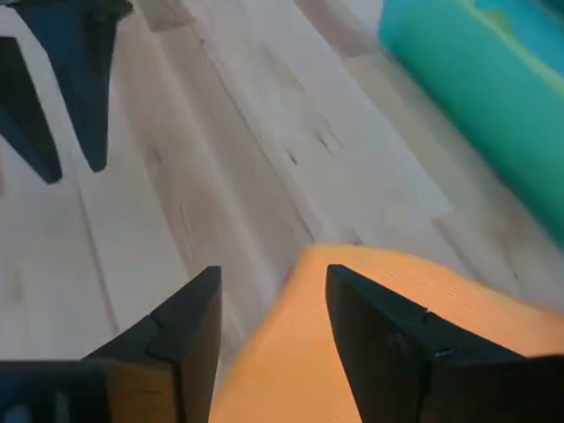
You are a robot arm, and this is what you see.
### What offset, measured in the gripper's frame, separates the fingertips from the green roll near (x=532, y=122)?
17 cm right / 3 cm up / 14 cm forward.

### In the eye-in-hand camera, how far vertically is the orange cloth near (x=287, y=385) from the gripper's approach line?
9 cm down.

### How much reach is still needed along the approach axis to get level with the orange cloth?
5 cm.

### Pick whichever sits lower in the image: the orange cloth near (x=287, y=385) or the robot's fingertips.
The orange cloth near (x=287, y=385).

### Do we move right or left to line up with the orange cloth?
Right.

